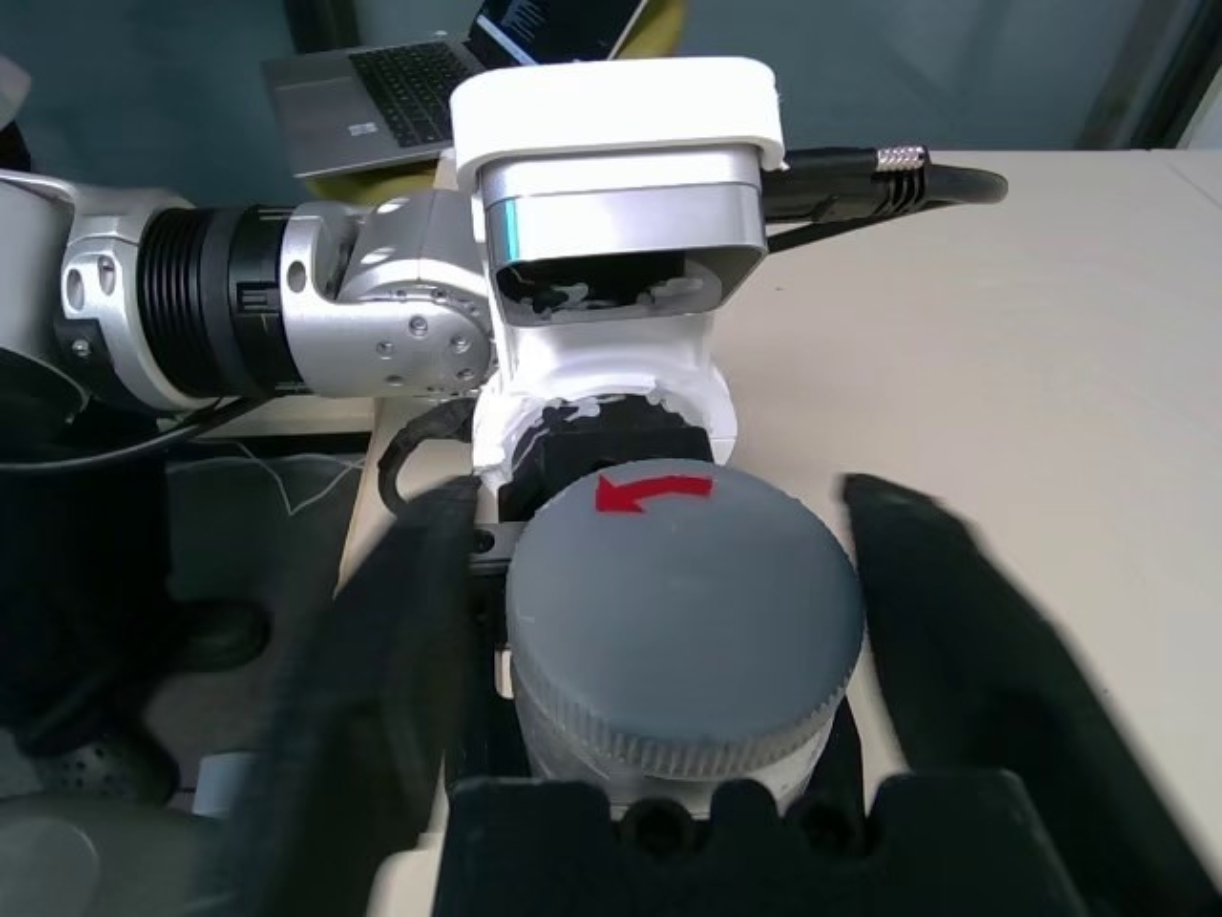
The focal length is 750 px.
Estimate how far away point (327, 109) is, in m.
0.602
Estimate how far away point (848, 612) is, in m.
0.107
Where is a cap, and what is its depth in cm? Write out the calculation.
Location: (684, 608)
Edge pixels: (508, 619), (862, 619)
Apparent span = 862 - 508 = 354 px
Actual span ≈ 5.1 cm
Distance = focal length · actual span / apparent span = 750 · 5.1 / 354 = 10.8 cm
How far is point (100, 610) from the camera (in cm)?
82.1
